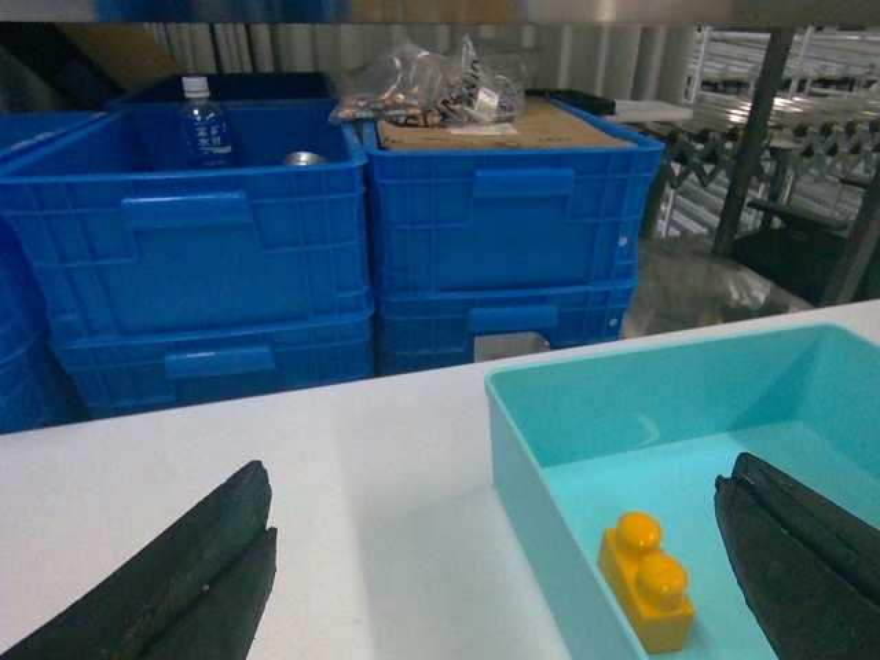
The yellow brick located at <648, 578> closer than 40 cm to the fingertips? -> Yes
